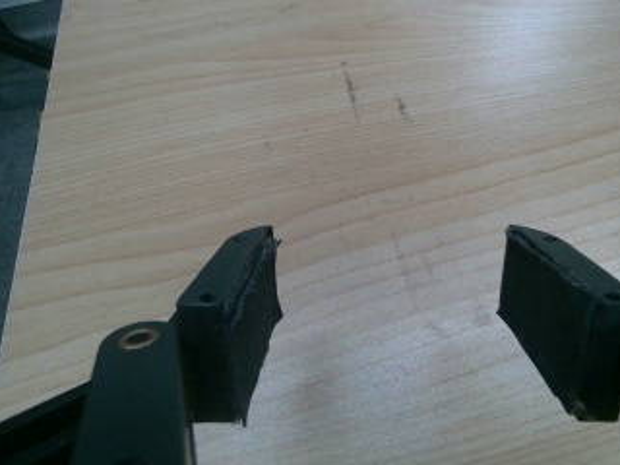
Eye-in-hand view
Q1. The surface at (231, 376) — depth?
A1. 7.2 centimeters.

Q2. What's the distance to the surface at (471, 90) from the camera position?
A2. 19.0 centimeters.

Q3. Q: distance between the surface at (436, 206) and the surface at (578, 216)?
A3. 5.3 centimeters.

